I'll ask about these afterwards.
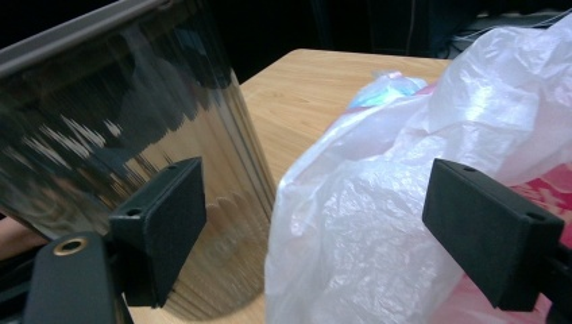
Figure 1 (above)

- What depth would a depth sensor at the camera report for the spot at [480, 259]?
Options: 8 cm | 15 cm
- 8 cm
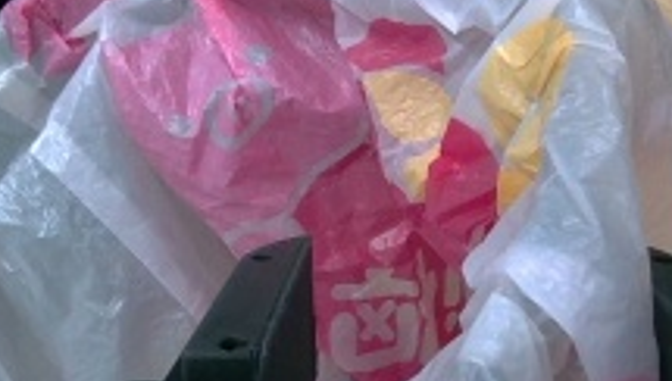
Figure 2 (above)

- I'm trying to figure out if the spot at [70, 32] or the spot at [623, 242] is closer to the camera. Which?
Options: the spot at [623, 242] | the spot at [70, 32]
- the spot at [623, 242]
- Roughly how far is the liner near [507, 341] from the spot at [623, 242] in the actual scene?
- 2 cm
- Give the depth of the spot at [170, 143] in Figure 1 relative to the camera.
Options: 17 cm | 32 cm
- 17 cm
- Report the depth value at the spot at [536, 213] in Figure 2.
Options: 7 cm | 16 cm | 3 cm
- 7 cm
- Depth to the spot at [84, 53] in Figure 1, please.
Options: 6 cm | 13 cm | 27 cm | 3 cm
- 13 cm
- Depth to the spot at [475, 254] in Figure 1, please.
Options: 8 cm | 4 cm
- 8 cm
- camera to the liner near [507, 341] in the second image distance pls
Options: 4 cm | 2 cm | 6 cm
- 6 cm
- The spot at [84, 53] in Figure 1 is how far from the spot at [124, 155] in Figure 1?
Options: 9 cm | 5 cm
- 5 cm
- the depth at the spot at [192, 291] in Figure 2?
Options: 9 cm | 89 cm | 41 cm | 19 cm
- 19 cm
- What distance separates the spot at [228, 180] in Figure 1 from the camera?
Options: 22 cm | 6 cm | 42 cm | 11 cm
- 22 cm
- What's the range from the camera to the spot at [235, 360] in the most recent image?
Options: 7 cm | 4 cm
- 7 cm
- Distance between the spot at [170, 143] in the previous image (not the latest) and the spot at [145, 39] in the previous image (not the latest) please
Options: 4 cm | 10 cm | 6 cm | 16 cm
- 6 cm
